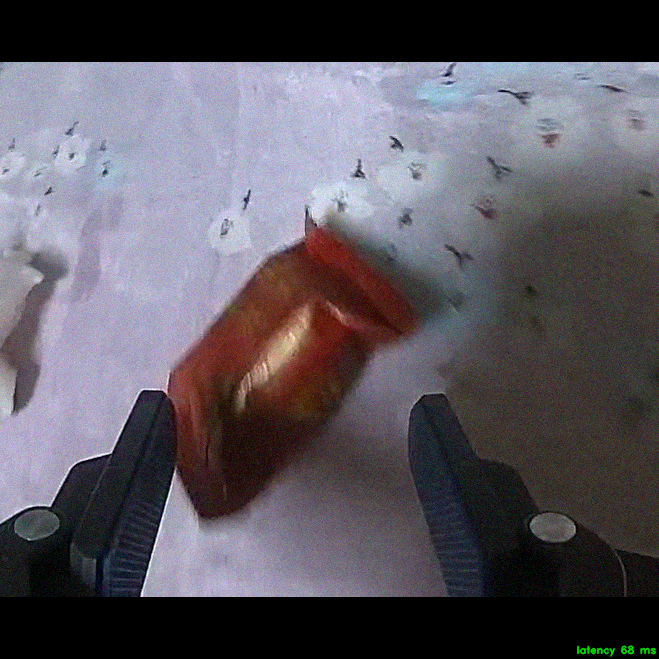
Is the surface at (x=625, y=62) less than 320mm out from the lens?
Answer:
Yes
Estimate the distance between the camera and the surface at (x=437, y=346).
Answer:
155mm
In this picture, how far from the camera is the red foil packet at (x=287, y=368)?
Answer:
139mm
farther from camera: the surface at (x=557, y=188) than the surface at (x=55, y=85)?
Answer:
No
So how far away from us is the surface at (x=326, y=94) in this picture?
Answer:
201mm
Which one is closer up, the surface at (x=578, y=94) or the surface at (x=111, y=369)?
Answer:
The surface at (x=578, y=94)
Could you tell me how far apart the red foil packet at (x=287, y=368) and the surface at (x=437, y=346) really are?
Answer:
40mm
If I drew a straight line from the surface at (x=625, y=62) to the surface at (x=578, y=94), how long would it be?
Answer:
20mm
